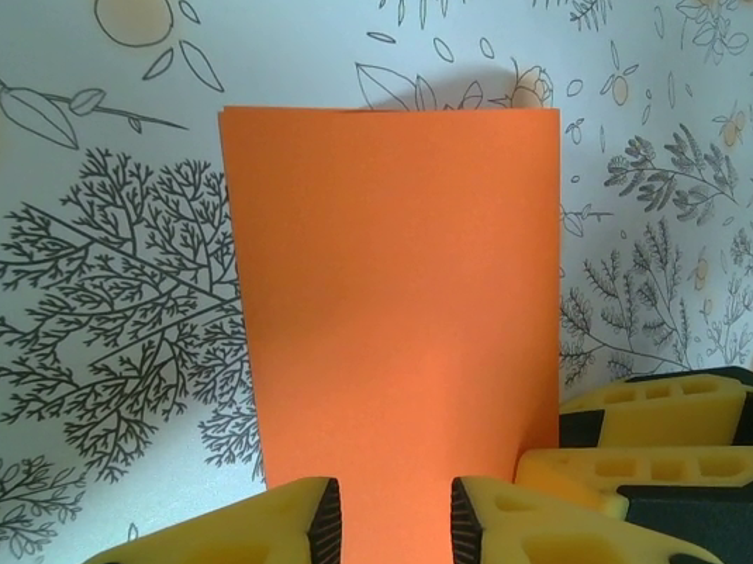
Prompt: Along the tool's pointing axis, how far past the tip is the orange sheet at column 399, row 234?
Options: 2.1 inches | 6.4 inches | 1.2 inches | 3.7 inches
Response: 2.1 inches

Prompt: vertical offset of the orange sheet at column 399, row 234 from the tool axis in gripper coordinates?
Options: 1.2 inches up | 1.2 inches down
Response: 1.2 inches up

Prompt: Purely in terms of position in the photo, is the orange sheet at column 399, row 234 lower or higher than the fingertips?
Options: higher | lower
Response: higher

